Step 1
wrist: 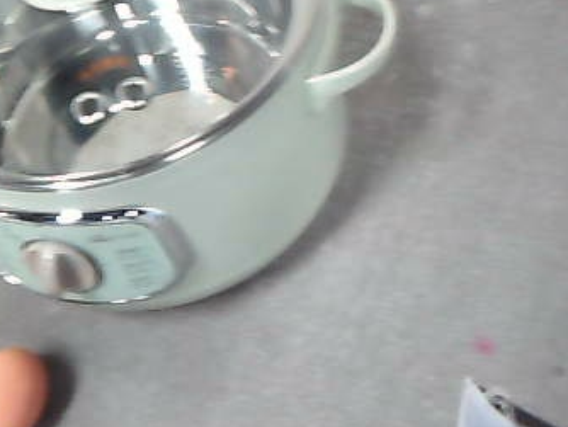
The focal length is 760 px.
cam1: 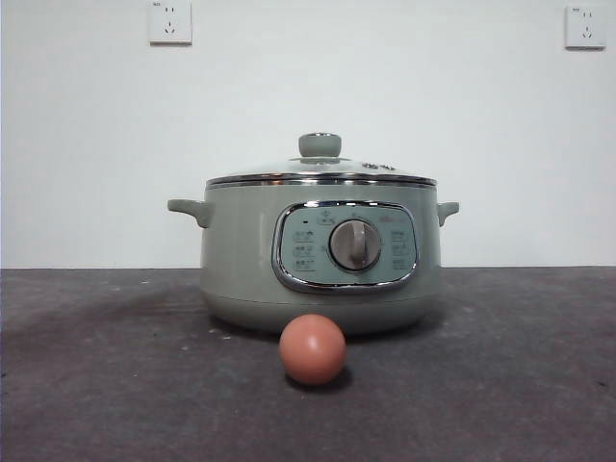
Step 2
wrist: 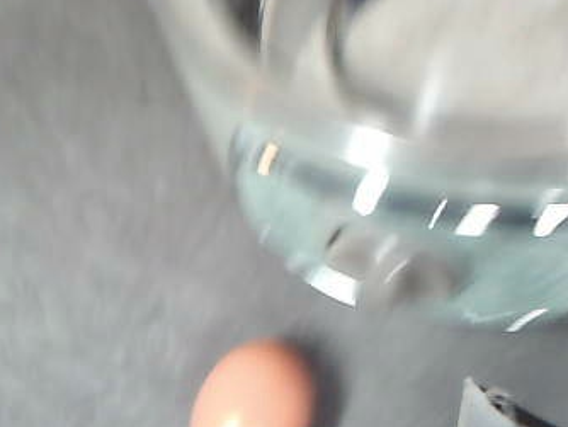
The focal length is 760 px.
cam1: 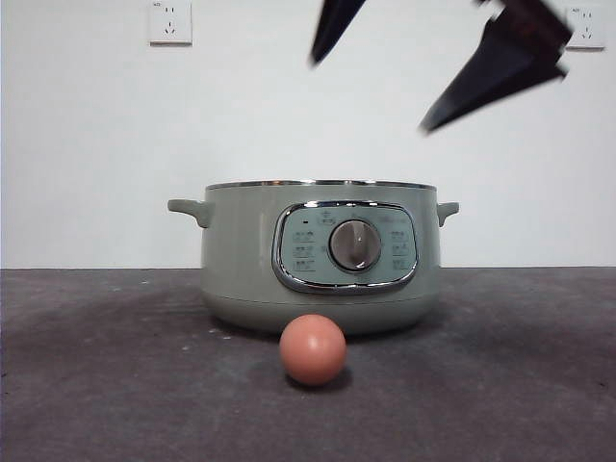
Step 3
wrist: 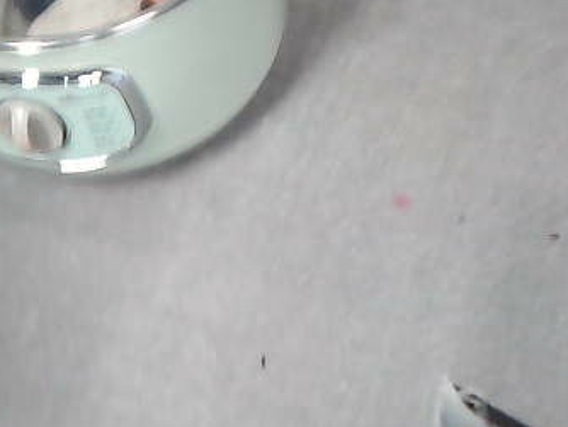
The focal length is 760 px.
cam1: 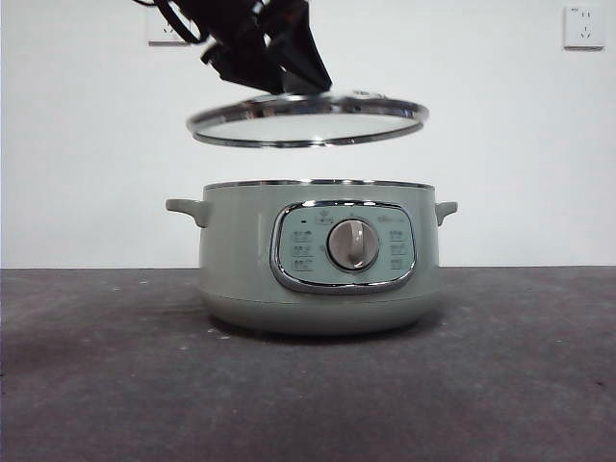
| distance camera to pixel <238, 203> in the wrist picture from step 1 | 38 cm. |
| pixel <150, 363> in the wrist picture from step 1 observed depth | 43 cm. |
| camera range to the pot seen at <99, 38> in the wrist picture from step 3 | 38 cm. |
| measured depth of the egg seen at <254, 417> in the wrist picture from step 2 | 27 cm. |
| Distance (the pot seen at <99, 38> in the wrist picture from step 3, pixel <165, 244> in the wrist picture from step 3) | 14 cm. |
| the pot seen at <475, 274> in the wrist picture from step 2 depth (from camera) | 23 cm. |
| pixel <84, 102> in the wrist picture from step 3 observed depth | 40 cm. |
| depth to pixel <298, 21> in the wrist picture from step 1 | 39 cm. |
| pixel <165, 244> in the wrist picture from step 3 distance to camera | 47 cm. |
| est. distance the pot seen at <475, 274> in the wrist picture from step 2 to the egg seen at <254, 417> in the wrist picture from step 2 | 9 cm. |
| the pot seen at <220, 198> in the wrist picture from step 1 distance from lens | 37 cm. |
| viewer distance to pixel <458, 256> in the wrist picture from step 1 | 45 cm. |
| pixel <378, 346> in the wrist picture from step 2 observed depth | 31 cm. |
